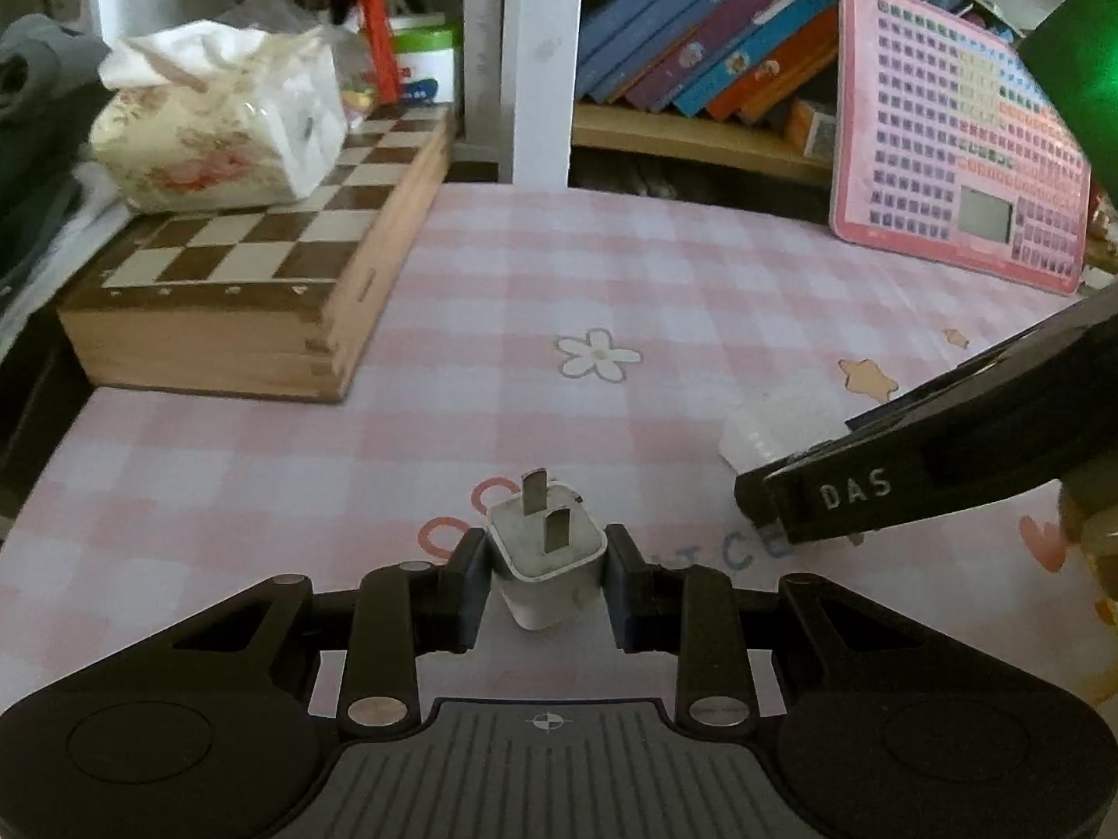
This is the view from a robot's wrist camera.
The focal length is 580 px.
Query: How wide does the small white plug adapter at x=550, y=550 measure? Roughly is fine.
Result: My estimate is 26 mm.
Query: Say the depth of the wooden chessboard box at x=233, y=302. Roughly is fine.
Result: Looks like 202 mm.
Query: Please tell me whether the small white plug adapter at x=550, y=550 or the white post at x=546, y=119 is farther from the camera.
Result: The white post is deeper.
